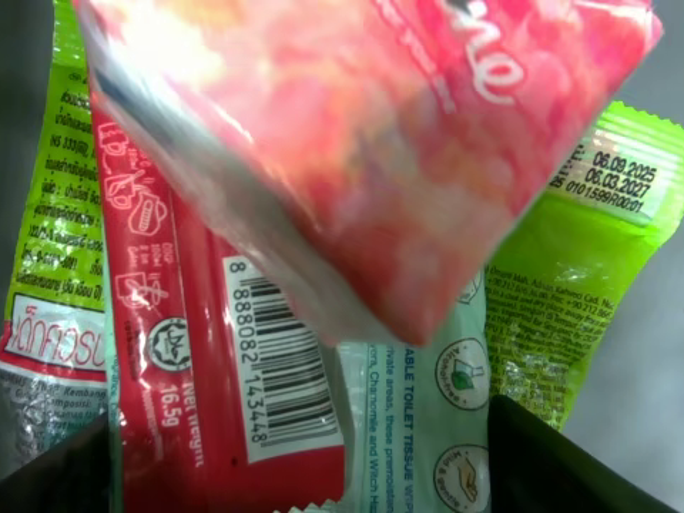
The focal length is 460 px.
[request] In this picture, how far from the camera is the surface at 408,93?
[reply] Relative to the camera, the surface at 408,93 sits at a depth of 6.1 cm.
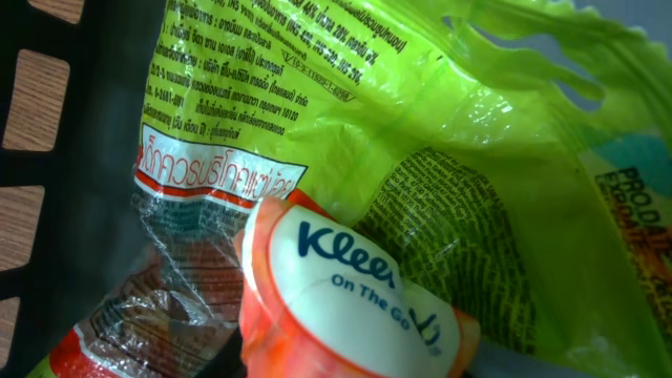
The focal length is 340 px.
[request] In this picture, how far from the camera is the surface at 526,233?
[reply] Relative to the camera, the surface at 526,233 sits at a depth of 9.9 cm.
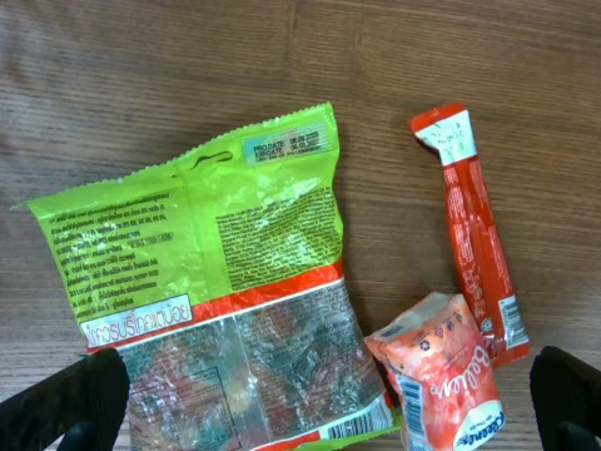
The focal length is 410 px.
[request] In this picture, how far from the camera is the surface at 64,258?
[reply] Relative to the camera, the surface at 64,258 sits at a depth of 18.8 cm.
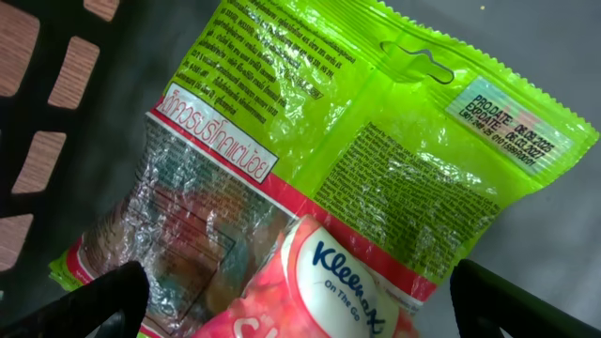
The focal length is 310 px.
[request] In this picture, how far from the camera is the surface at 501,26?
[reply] Relative to the camera, the surface at 501,26 sits at a depth of 14.0 cm.
